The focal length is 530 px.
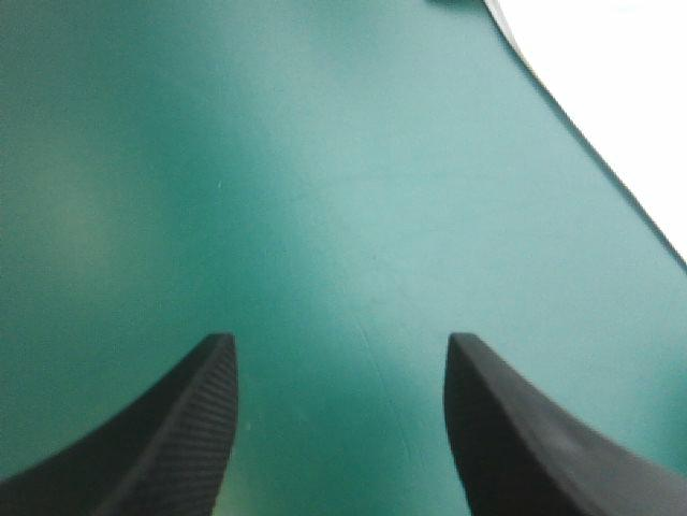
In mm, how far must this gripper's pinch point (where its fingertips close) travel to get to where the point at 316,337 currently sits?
164

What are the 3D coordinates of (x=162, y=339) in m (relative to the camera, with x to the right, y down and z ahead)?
(-0.096, 0.059, 0.290)

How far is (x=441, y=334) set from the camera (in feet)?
0.898

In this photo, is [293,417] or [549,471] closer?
[549,471]

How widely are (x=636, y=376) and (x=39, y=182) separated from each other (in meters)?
0.345

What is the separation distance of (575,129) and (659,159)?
4.6 cm

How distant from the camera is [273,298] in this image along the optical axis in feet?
0.950

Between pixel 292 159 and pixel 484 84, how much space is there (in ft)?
0.396

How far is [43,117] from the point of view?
333 mm

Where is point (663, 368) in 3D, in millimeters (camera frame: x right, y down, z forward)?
(159, 67, 262)

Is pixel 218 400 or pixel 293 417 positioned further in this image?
pixel 293 417

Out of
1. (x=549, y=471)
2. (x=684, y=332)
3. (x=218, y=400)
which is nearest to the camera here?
(x=549, y=471)

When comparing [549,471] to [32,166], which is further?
[32,166]

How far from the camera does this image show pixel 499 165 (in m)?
0.298

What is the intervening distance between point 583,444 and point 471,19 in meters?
0.299

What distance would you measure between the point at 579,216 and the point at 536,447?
0.779 feet

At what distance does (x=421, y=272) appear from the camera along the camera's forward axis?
0.284 meters

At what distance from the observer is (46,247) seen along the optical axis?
1.016 feet

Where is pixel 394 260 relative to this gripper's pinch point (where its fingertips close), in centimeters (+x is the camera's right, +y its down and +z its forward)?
(2.9, -1.6, 16.8)

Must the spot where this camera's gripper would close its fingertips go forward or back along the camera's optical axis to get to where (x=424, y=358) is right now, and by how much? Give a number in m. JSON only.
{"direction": "forward", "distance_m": 0.152}

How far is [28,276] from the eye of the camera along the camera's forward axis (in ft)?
1.003

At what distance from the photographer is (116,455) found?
72 millimetres

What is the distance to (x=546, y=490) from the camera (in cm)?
6.7

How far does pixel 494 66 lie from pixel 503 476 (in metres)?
0.276

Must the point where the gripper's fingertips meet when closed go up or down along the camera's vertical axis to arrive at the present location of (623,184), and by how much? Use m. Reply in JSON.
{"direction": "up", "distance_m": 0.057}

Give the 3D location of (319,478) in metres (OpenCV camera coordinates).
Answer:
(-0.010, 0.122, 0.263)

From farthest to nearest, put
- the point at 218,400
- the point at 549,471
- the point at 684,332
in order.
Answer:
1. the point at 684,332
2. the point at 218,400
3. the point at 549,471
